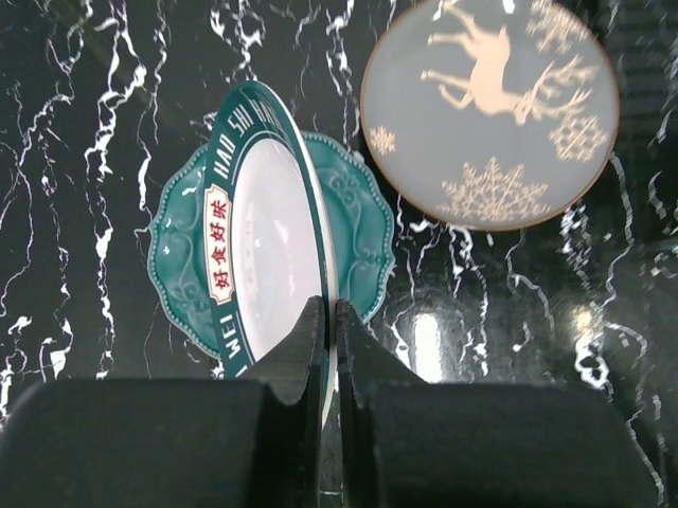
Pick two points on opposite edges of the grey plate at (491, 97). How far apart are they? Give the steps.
Physical size ≈ 21.2 cm
Edge pixels: (361, 115), (618, 115)
Apparent size = 618 − 361 = 257 px
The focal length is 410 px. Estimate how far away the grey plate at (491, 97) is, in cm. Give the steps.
Distance from the camera = focal length × physical size / apparent size = 410 × 21.2 / 257 = 33.8 cm
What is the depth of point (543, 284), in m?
0.355
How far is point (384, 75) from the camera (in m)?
0.349
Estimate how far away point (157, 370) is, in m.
0.358
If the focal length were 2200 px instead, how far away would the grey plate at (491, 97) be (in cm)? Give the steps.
Distance from the camera = focal length × physical size / apparent size = 2200 × 21.2 / 257 = 181.5 cm
